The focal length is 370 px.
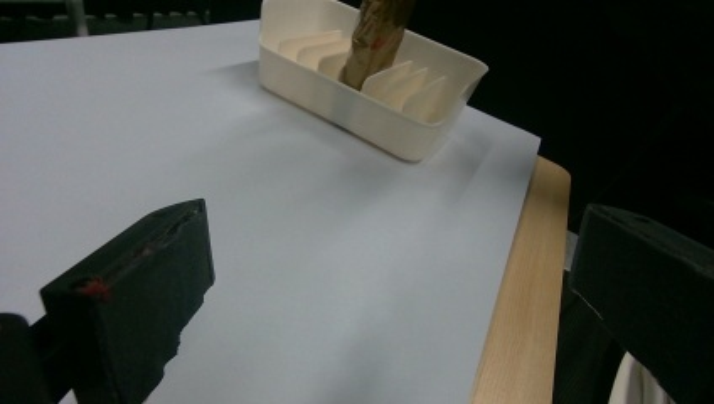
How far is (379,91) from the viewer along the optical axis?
1.240 feet

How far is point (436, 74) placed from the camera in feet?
1.44

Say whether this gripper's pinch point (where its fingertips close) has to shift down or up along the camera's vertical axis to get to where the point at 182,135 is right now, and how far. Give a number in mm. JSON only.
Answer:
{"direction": "up", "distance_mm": 65}

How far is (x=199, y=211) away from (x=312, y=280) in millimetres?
157

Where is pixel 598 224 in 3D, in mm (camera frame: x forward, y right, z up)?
(78, 52, -5)

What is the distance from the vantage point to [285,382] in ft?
0.59

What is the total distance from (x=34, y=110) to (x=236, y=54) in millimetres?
250

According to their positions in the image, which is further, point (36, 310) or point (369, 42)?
point (369, 42)

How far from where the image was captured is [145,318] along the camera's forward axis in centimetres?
6.5

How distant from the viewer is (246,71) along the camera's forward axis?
0.45 meters

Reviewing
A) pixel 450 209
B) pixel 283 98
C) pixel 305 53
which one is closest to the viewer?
pixel 450 209

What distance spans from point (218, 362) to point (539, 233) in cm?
33.1

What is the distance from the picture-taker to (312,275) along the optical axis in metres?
0.24

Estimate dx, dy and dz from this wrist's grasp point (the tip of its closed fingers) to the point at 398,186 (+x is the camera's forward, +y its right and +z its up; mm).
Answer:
(229, 29, 23)

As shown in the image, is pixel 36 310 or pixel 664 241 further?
pixel 36 310

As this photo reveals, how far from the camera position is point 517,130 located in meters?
0.55

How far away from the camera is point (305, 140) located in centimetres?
36.1

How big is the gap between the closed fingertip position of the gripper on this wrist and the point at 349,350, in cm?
11.6

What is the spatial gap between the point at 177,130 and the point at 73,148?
0.08 m

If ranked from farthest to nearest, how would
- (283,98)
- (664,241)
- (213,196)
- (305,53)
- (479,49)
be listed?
1. (479,49)
2. (283,98)
3. (305,53)
4. (213,196)
5. (664,241)

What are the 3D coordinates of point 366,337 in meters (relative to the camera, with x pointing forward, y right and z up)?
(0.211, 0.005, -0.078)

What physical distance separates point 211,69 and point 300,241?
0.935 feet

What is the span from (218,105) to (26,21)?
205.2 cm

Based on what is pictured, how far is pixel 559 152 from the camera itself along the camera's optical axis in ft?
2.24

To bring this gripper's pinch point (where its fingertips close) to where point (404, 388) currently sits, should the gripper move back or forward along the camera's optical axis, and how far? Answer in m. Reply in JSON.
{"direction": "forward", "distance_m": 0.080}

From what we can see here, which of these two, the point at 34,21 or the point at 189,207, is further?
the point at 34,21

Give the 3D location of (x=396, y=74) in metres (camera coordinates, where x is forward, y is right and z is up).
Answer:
(0.411, 0.044, 0.144)
